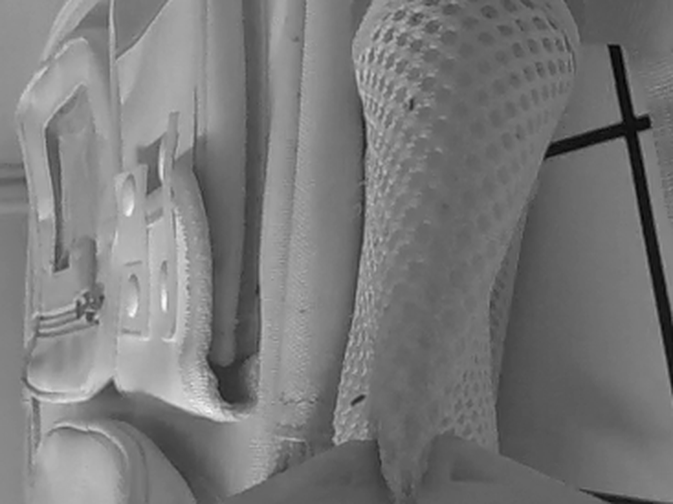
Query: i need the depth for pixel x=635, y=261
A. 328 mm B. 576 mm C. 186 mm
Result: C
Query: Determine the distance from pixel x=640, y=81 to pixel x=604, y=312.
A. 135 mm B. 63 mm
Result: B
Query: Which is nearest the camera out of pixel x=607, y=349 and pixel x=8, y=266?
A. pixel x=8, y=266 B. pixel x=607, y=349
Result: B
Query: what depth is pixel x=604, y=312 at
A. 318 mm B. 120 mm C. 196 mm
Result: C
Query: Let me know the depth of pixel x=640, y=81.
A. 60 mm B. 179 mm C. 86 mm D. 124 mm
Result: B
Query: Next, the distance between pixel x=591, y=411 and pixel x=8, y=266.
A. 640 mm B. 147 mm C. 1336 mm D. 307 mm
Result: A
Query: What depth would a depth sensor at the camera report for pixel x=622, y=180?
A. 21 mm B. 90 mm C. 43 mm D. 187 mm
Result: D
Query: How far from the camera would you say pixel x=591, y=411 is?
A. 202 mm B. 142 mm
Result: A
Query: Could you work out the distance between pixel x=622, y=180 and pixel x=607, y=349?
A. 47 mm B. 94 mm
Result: A
